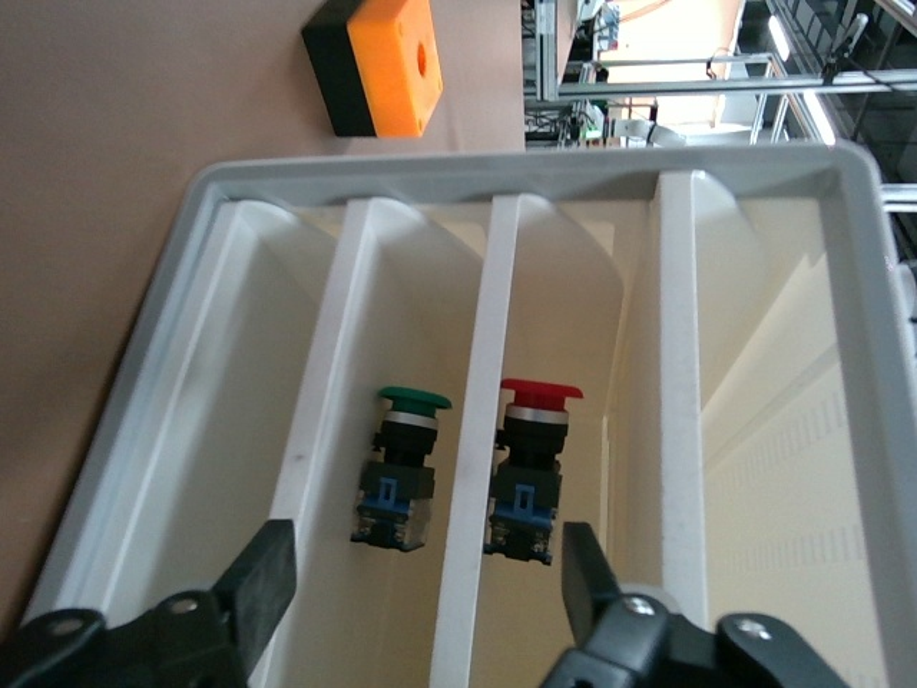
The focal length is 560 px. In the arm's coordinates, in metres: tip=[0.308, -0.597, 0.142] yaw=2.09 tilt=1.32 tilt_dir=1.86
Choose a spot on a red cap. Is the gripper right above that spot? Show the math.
Red cap: pixel (533, 394)
Spot straight below the gripper: (36, 496)
Offset right in the image ≈ 0.100 m
Offset up in the image ≈ 0.014 m
Image right, in the arm's axes = (cos(yaw), sin(yaw)) = (cos(2.09), sin(2.09)) = (-0.496, 0.868)
Image up, in the arm's axes = (-sin(yaw), cos(yaw)) = (-0.868, -0.496)
Move = offset right × image right + offset up × image up = 0.100 × (-0.496, 0.868) + 0.014 × (-0.868, -0.496) = (-0.062, 0.080) m
Target = tip + move = (0.308, -0.597) + (-0.062, 0.080) = (0.246, -0.517) m
Distance to move = √((-0.062)² + 0.080²) = 0.101 m
Lined up (within 0.02 m)? 0.101 ≥ 0.02, so no
